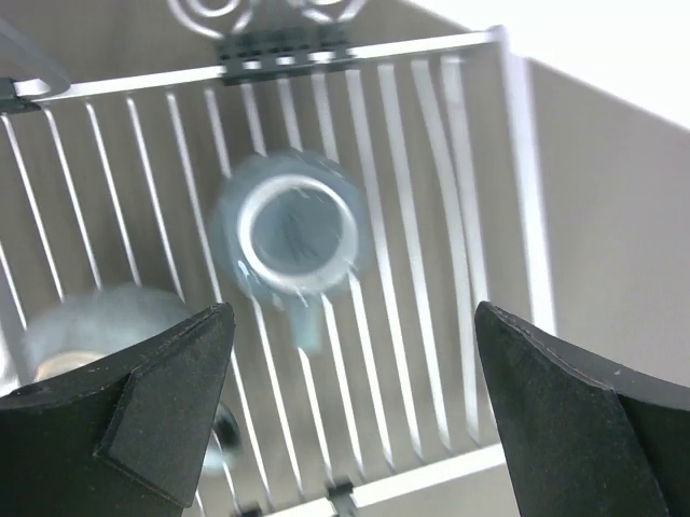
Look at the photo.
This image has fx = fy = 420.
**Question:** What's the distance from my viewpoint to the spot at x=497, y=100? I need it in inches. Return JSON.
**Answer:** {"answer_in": 13.8}

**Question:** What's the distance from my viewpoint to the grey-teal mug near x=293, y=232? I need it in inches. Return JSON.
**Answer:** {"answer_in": 7.1}

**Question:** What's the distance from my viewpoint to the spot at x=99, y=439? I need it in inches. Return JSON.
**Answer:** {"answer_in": 2.9}

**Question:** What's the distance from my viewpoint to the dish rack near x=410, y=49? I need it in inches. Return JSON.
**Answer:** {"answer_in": 10.6}

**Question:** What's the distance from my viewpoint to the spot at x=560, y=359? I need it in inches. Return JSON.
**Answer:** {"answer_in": 3.6}

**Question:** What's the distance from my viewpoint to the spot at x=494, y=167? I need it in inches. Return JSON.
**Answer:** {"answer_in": 14.0}

